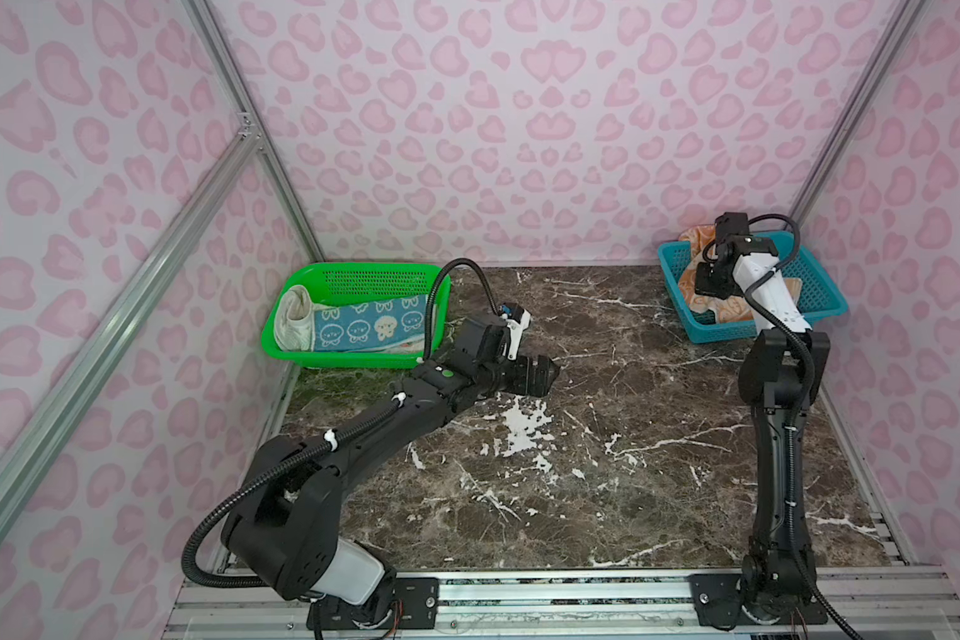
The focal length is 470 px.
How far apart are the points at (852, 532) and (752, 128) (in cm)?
78.7
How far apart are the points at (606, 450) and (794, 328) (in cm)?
40.9
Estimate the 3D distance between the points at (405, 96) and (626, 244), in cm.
63.7
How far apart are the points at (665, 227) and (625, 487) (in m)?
0.639
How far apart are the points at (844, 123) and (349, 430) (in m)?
1.065
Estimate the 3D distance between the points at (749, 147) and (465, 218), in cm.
66.0
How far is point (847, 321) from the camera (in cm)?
100.7
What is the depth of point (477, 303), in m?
1.153
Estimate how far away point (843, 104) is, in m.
0.943
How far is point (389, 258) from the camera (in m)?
1.250
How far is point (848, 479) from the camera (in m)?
0.874
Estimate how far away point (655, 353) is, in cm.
105.9
